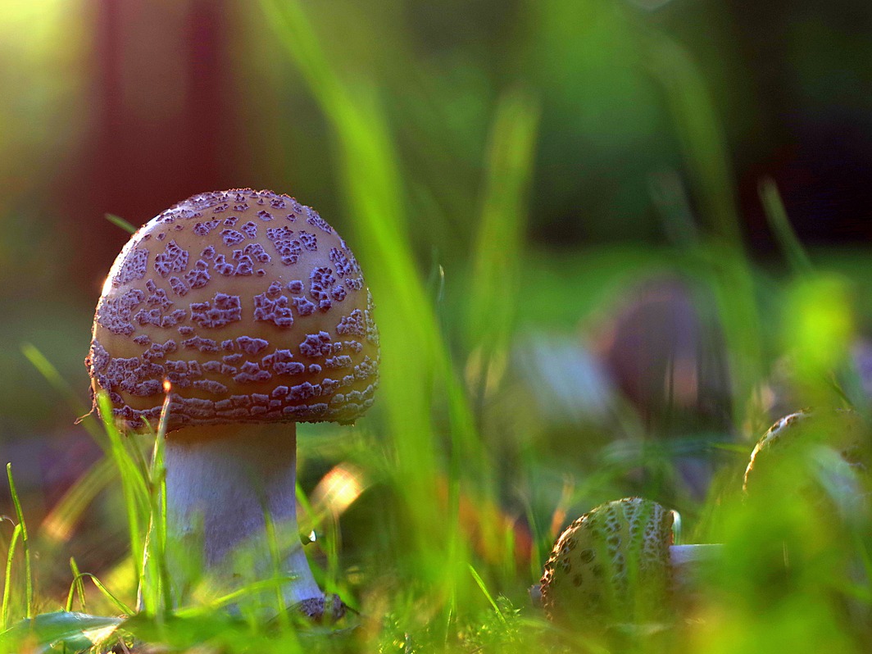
Q: Find the depth of the mushroom stem seen at 236,511. Use m.
A: Roughly 0.283 m
Q: How far back from the lens is the spot at 259,258 (m)?
A: Roughly 0.263 m
Q: What depth would a depth sensor at the camera report for the spot at 327,371 (m)?
A: Roughly 0.267 m
Q: I need to know if the mushroom seen at 236,369 is closer than 0.2 m to the camera. True or false?
A: False
Q: camera to the spot at 309,356 distance pls
Use m.
A: Roughly 0.263 m
Q: i need the depth for the spot at 181,481
Use m.
A: Roughly 0.288 m
